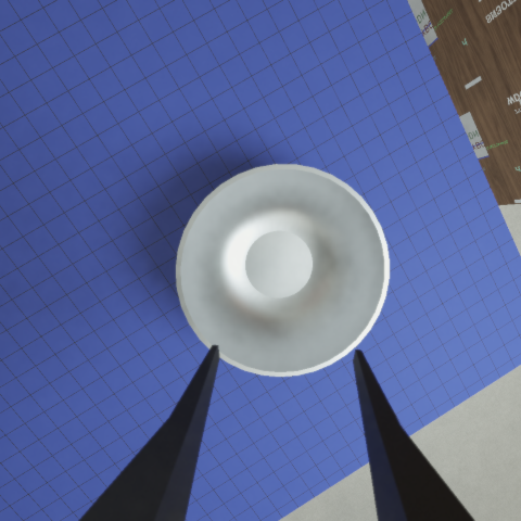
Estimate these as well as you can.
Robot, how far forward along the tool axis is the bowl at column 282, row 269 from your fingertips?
10.8 cm forward.
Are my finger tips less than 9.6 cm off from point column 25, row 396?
no
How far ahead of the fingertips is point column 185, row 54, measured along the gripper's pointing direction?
Close to 16.8 cm.
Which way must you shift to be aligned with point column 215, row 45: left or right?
Left, as far as I can tell.
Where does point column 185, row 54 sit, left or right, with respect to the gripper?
Point column 185, row 54? left.
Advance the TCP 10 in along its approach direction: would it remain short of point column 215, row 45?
no
